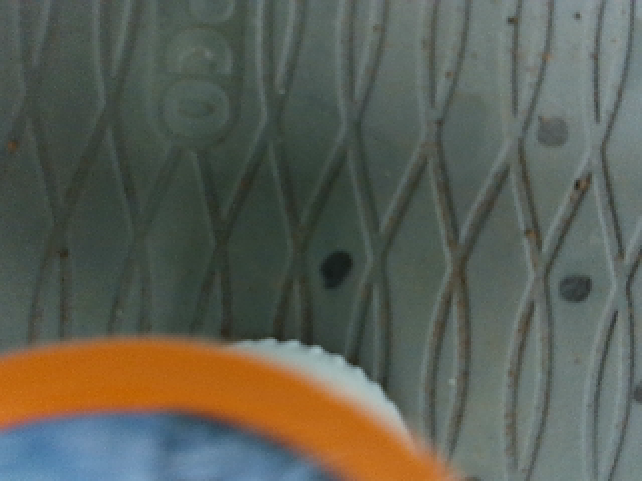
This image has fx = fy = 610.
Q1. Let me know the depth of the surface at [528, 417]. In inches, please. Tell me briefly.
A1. The surface at [528, 417] sits 3.0 inches from the camera.

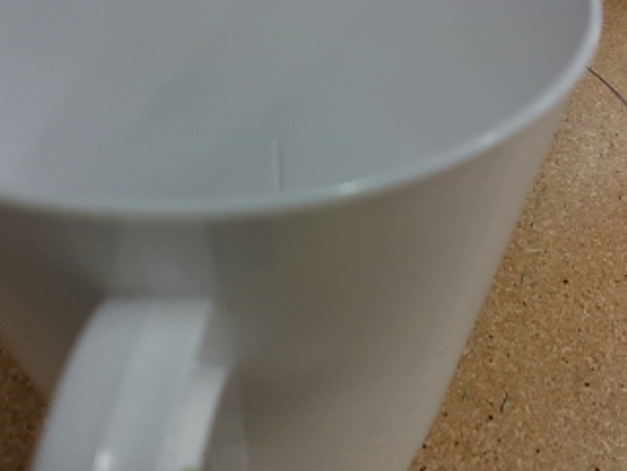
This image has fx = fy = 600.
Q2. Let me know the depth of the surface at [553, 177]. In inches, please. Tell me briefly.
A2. The surface at [553, 177] sits 11.0 inches from the camera.

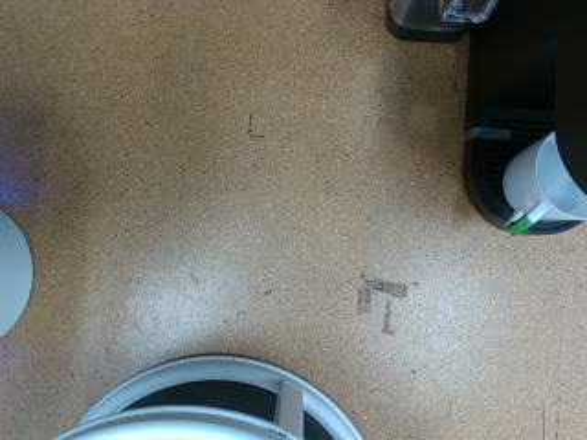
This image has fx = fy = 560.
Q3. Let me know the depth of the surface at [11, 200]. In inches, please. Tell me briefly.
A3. The surface at [11, 200] sits 20.5 inches from the camera.

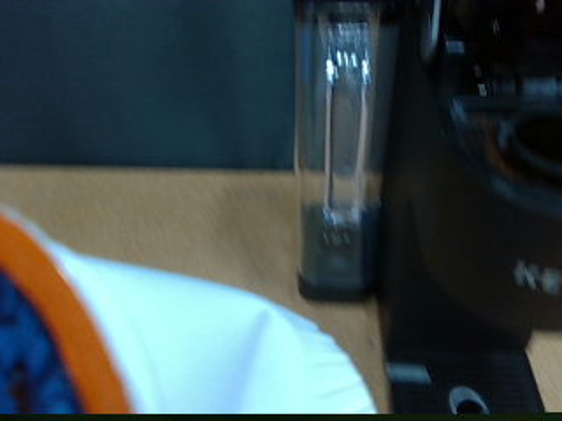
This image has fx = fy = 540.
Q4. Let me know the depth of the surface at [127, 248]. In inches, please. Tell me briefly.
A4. The surface at [127, 248] sits 23.5 inches from the camera.

